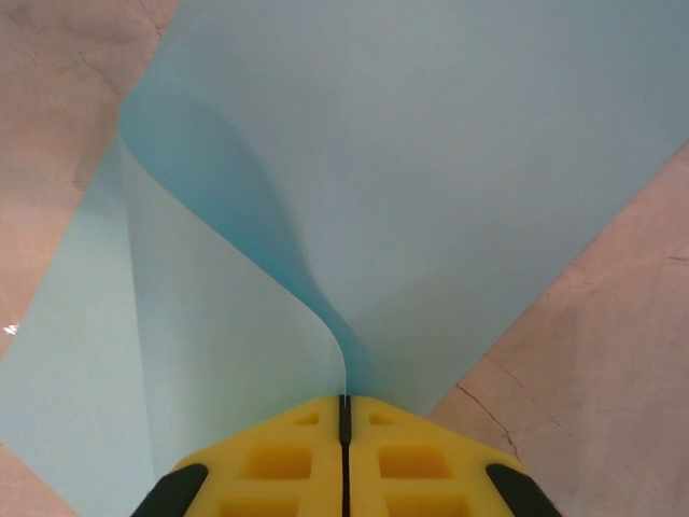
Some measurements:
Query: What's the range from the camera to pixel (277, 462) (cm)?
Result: Approx. 7.0 centimeters.
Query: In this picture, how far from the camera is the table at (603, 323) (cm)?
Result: Approx. 7.9 centimeters.
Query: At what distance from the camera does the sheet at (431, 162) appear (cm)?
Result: Approx. 8.3 centimeters.
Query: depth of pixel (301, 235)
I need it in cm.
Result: Approx. 9.1 centimeters.
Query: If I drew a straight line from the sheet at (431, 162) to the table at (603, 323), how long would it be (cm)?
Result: Approx. 4.5 centimeters.
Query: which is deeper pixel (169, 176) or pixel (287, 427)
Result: Pixel (169, 176).
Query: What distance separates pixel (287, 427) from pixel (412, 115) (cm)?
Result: Approx. 6.3 centimeters.
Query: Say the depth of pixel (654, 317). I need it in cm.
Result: Approx. 7.7 centimeters.
